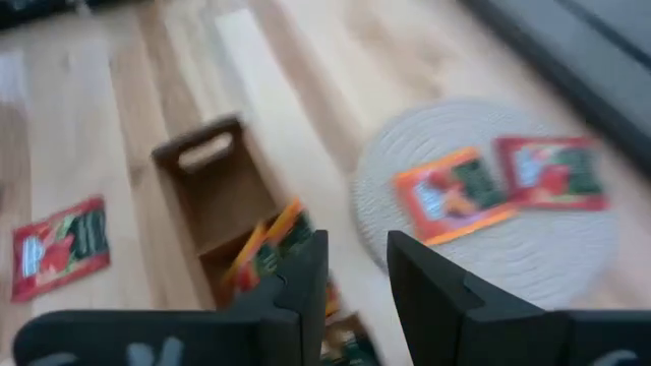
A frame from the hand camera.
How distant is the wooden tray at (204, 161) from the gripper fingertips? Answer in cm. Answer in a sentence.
Distance from the claw tips to the wooden tray at (204, 161) is estimated at 19.3 centimetres.
